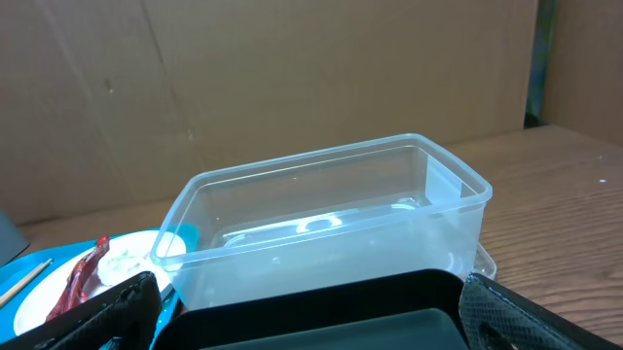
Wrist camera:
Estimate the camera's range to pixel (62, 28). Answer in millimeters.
495 mm
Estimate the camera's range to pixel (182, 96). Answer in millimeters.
559 mm
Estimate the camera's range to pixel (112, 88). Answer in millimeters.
541 mm
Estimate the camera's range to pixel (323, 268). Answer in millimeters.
299 mm
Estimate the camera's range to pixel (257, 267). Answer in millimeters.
288 mm
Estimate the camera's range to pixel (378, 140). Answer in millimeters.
441 mm
